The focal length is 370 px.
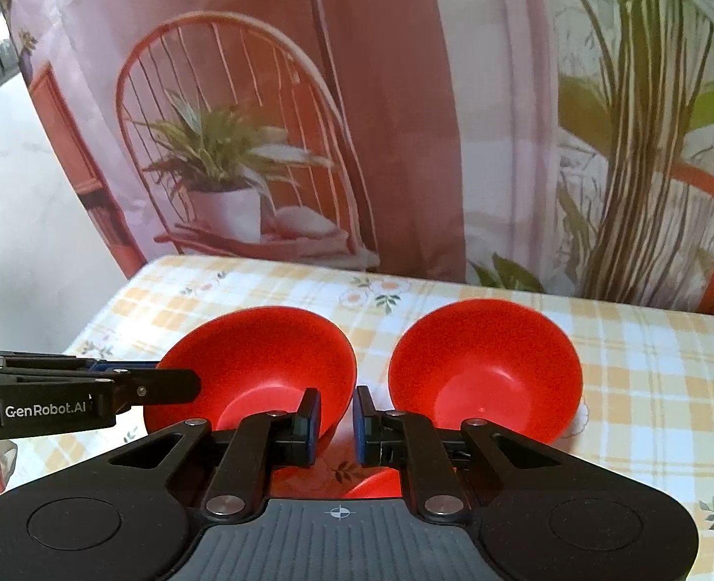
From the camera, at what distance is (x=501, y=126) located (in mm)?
296

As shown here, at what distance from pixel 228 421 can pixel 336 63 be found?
0.323 m

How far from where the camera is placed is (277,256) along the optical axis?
538 mm

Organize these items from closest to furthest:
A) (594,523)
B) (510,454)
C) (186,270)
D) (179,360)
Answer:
(594,523) < (510,454) < (179,360) < (186,270)

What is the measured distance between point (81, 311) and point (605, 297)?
1259 millimetres

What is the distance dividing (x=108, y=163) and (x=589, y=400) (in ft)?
2.612

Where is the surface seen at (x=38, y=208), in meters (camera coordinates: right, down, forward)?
(-0.864, -0.239, 0.719)

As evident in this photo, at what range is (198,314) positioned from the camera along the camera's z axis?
15.16 inches

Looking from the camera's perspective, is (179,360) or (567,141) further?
(567,141)

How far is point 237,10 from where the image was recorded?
0.294 meters

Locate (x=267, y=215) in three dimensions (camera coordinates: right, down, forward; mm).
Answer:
(-122, -104, 497)

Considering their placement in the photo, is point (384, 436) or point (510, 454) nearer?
point (510, 454)

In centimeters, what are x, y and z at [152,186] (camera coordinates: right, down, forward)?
(-35.4, -18.7, 56.2)

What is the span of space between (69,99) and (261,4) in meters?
0.486

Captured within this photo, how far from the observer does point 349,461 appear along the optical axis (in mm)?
231

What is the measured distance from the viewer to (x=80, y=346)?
0.391m

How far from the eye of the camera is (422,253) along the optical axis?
0.445m

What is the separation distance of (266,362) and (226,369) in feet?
0.081

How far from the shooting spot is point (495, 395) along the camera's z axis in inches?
9.53

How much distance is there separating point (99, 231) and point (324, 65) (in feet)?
2.461

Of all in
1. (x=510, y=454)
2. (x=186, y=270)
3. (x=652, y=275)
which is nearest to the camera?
(x=510, y=454)

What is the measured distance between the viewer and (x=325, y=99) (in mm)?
345

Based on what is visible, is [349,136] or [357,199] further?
[357,199]
